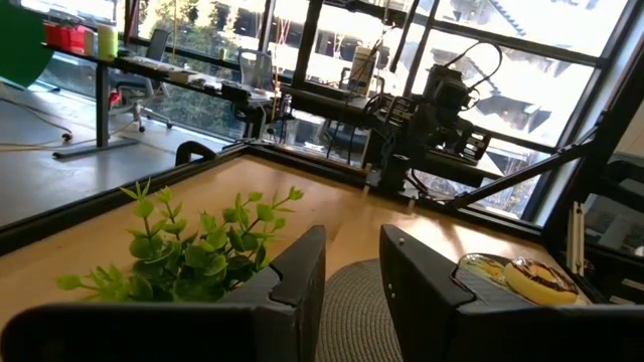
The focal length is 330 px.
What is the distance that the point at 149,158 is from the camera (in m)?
2.764

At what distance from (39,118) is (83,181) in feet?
4.684

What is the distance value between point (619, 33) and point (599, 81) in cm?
36.9

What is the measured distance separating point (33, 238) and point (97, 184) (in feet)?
7.056

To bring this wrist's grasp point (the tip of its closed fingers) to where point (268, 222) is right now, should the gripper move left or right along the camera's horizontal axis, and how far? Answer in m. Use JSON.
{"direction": "left", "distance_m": 0.045}

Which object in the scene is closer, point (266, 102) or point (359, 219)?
point (359, 219)

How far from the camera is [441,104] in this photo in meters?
0.583

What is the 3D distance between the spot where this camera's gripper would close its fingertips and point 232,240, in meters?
0.089

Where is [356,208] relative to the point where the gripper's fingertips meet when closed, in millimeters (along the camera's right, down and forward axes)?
(54, 30, 548)

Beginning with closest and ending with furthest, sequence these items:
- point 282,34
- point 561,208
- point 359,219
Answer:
point 359,219
point 561,208
point 282,34

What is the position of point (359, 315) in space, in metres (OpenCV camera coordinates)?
(0.039, 0.145, 0.360)

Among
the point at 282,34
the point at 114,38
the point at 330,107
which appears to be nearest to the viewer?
the point at 330,107

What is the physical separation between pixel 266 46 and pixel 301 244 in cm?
344.9

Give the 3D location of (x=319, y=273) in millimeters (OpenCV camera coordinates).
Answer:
(-1, 22, 82)

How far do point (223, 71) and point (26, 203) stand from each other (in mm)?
2095

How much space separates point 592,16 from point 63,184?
4044 mm

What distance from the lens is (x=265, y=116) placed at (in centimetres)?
225.2

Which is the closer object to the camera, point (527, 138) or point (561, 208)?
point (561, 208)

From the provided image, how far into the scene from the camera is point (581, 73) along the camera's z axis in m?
2.702

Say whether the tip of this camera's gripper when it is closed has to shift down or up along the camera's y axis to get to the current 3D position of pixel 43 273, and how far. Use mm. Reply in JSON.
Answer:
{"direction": "down", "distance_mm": 65}

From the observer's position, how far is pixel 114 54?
202.9 cm

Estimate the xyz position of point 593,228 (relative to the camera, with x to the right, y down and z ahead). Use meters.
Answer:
(1.920, 0.318, 2.306)

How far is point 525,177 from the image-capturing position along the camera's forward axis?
70.2 cm

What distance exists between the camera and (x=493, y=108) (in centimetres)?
291.8

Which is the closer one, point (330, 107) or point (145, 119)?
point (330, 107)

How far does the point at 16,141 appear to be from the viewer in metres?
2.408

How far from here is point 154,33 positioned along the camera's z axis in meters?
3.088
